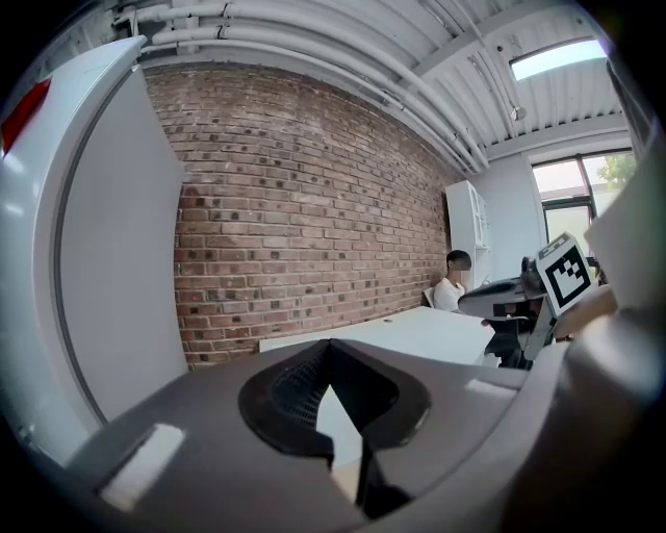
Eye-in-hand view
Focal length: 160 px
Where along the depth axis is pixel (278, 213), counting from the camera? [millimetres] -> That's 716 millimetres.
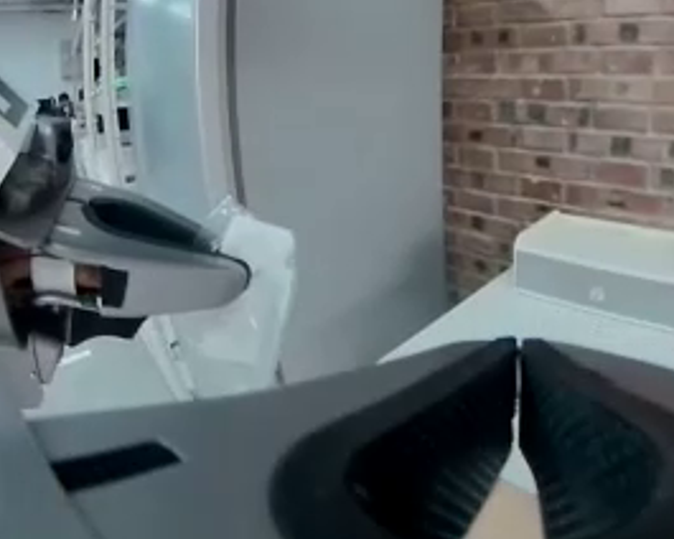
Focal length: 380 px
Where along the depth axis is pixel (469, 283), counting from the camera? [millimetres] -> That's 1060 millimetres.
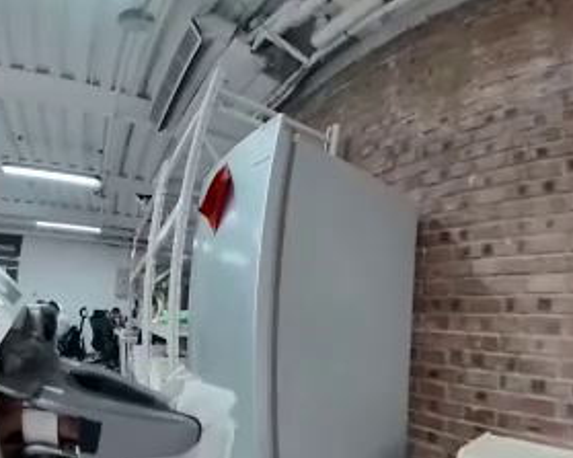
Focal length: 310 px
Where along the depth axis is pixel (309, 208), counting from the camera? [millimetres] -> That's 771 millimetres.
